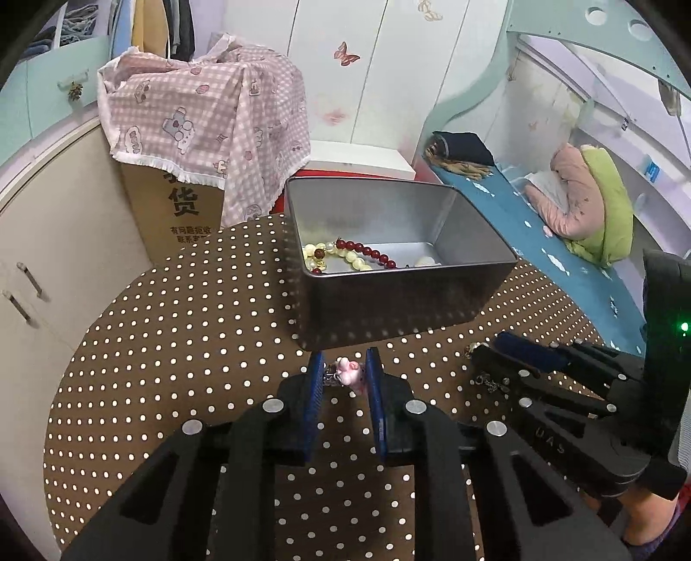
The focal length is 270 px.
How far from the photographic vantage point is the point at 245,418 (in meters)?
0.07

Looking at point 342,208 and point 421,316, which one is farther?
point 342,208

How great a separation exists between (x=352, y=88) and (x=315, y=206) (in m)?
1.28

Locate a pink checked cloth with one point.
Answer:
(203, 120)

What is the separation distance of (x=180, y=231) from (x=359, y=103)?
1049mm

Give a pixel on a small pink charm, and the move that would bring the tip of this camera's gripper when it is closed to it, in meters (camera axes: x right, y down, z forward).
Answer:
[350,375], offset (0.002, 0.008, -0.003)

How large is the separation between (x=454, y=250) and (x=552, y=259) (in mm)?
1005

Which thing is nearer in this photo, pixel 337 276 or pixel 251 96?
pixel 337 276

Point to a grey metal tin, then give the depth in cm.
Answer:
(401, 301), 14.5 cm

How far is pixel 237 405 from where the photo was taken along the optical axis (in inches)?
5.20

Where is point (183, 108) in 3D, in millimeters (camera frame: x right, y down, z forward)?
(-392, -436, 440)

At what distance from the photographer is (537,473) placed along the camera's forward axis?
43 millimetres

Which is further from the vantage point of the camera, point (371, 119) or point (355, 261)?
point (371, 119)

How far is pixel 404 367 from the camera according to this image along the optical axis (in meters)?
0.17

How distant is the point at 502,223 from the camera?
0.94 m

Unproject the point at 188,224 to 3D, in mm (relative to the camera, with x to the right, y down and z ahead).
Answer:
(-514, -211, 742)

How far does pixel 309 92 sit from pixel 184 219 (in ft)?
2.91

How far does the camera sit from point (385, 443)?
68 mm

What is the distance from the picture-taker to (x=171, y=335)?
149 millimetres

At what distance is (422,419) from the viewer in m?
0.07

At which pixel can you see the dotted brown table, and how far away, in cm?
[173, 345], 14.6 cm
